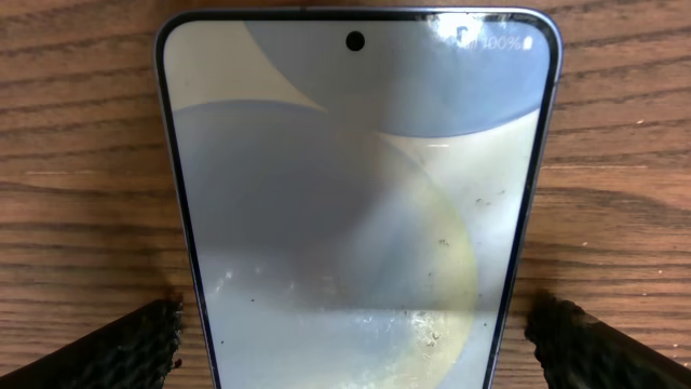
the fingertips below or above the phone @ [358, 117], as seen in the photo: below
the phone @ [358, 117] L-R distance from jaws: right 3 mm
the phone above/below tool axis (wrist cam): up 55 mm
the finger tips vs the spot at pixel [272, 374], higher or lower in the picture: higher
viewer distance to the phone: 72 mm
